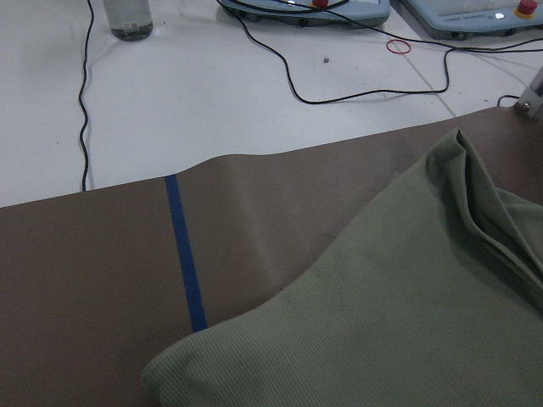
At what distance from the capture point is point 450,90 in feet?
1.995

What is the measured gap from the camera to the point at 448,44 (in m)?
0.684

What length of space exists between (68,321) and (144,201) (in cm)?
10.8

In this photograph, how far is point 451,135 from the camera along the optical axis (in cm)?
33.7

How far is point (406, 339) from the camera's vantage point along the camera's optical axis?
0.271 meters

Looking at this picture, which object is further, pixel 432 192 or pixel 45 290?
pixel 432 192

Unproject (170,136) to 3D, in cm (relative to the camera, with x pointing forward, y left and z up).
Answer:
(52.3, 13.4, 9.3)

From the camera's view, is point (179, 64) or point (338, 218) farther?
point (179, 64)

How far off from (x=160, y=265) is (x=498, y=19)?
716 mm

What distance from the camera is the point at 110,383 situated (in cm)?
24.7

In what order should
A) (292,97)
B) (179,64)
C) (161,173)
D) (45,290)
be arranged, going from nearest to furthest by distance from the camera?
(45,290) < (161,173) < (292,97) < (179,64)

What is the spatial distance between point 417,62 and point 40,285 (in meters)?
0.620

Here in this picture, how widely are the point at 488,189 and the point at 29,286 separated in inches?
14.10

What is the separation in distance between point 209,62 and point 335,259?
1.455ft

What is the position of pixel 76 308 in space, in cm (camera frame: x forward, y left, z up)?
(27.5, 13.6, -7.1)

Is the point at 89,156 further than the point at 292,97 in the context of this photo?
No

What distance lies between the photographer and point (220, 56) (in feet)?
2.087

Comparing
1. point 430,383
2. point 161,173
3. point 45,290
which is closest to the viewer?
point 430,383

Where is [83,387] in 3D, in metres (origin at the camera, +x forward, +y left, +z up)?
(0.245, 0.117, -0.114)

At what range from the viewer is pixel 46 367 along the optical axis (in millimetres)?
251

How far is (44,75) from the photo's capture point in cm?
59.1

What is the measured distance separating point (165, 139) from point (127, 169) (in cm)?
6.6

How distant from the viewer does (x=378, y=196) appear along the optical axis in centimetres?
32.5
